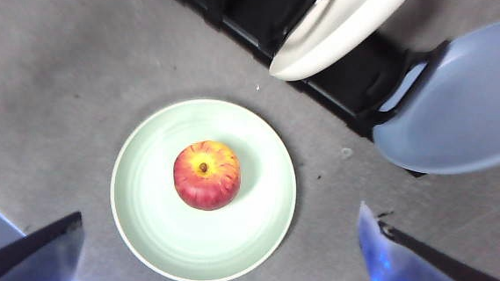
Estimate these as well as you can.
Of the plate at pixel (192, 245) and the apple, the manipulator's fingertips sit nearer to the apple.
